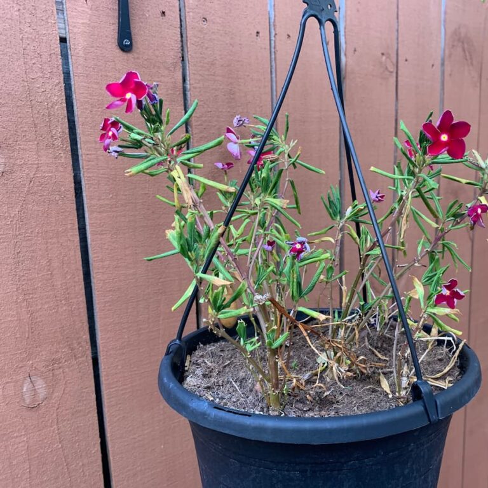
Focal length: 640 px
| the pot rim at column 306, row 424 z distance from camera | 20 inches |
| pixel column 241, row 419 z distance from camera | 21 inches |
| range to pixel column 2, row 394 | 26 inches |
